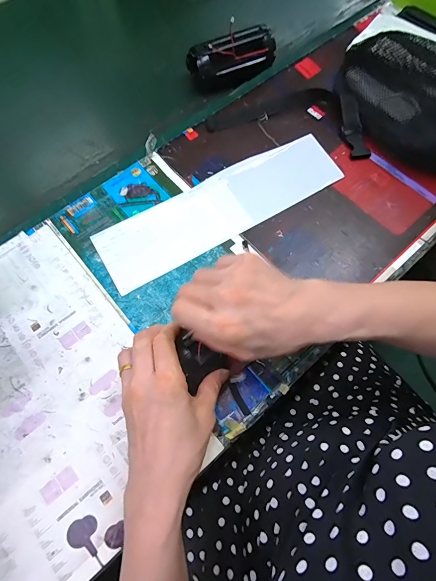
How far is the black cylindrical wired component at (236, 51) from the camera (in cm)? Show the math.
Edges: (190, 74), (275, 41)
True size ~ 15.2 cm
Size in pixels = sqrt((275 - 190)**2 + (74 - 41)**2) = 91 px
Focal length ~ 320 px
Distance from the camera = focal length * true size / size in pixels = 320 * 15.2 / 91 = 53.5 cm
